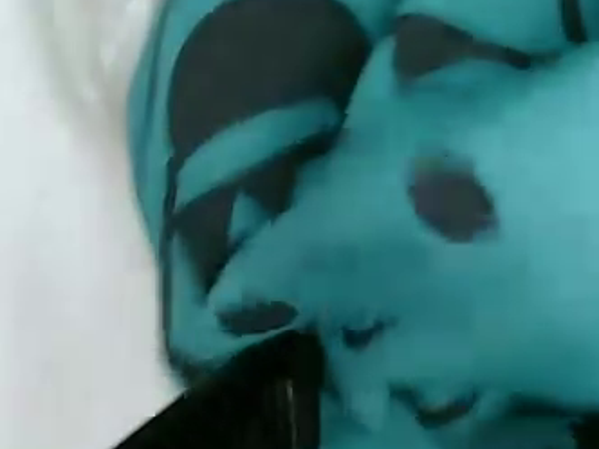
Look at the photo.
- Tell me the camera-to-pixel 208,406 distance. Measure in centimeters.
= 11.2
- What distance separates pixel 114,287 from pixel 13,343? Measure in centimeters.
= 4.1
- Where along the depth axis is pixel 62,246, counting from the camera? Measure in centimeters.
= 21.3
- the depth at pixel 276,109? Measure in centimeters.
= 14.1
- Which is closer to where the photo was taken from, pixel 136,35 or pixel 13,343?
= pixel 136,35
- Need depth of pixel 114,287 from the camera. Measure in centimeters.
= 20.9
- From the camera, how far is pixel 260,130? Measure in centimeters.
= 14.1
